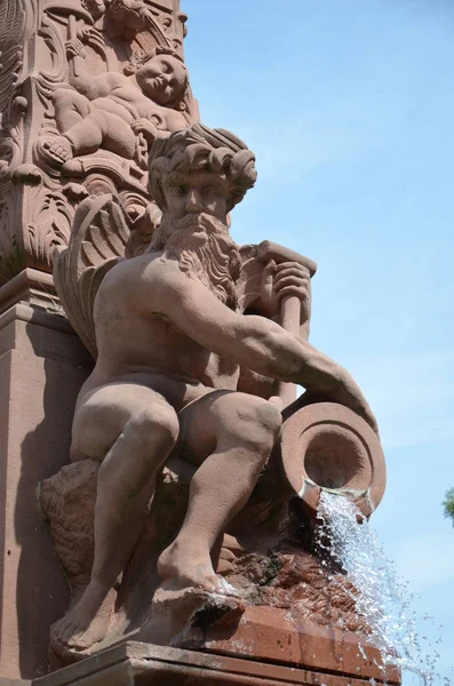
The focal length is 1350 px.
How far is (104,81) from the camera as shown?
25.4 feet

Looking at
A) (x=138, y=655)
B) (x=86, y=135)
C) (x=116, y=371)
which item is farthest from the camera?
(x=86, y=135)

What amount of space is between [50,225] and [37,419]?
1.19 metres

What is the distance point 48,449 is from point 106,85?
7.95 ft

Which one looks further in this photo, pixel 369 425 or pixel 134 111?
pixel 134 111

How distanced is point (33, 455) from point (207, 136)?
1.68 m

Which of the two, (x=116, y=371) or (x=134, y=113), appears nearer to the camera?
(x=116, y=371)

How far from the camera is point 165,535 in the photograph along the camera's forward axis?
5.83 m

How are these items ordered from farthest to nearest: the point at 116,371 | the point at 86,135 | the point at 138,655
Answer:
the point at 86,135
the point at 116,371
the point at 138,655

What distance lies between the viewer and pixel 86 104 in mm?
7512

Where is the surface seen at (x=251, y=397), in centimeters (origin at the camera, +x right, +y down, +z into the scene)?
(10, 23, 571)

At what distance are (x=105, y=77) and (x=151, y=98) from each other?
0.36 meters

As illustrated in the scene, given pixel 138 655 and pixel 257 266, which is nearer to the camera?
pixel 138 655

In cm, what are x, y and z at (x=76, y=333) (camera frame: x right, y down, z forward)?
(-76, -5, 679)

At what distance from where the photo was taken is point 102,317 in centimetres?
608

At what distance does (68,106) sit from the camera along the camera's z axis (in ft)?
24.3

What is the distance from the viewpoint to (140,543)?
5.83 metres

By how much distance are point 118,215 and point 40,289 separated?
0.57 metres

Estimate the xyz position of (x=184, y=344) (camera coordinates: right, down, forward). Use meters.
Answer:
(-0.19, 0.01, 6.19)

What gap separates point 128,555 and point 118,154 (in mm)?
2684

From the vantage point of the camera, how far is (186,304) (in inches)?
229

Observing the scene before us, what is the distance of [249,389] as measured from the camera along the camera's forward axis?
261 inches

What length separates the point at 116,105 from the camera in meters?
7.66
